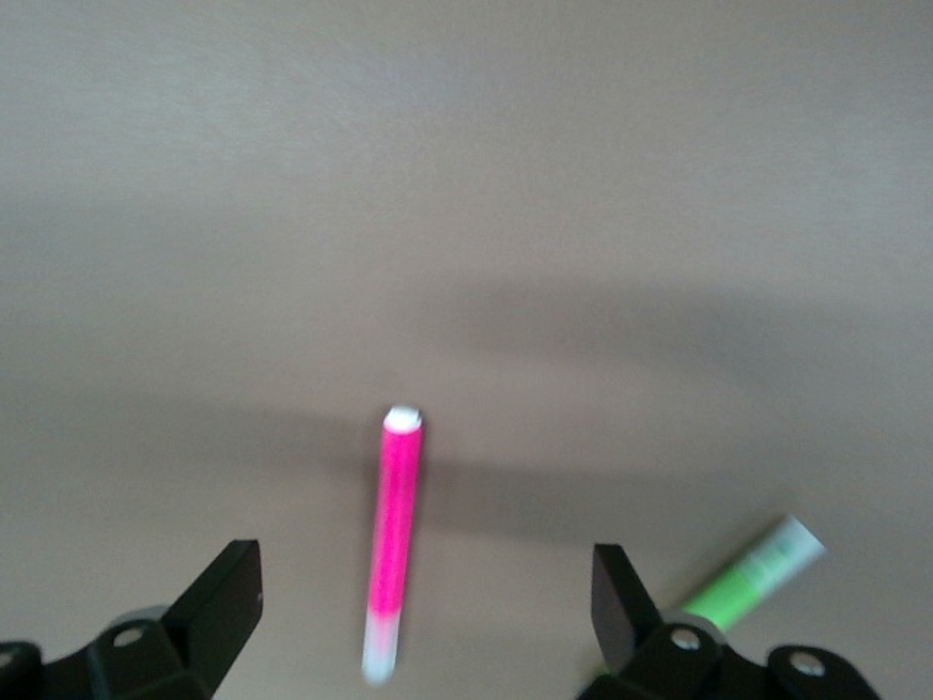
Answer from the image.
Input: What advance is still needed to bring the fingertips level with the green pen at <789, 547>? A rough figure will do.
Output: approx. 0.08 m
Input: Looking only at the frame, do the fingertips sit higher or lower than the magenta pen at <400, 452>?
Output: lower
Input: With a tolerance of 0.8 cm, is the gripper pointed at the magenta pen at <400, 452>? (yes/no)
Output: no
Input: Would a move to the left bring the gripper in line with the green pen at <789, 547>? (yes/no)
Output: no
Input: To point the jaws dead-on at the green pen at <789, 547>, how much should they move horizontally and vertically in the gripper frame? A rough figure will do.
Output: right 0.15 m, down 0.04 m
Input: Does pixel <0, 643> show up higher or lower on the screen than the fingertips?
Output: lower
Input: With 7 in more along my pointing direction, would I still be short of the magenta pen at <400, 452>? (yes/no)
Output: no
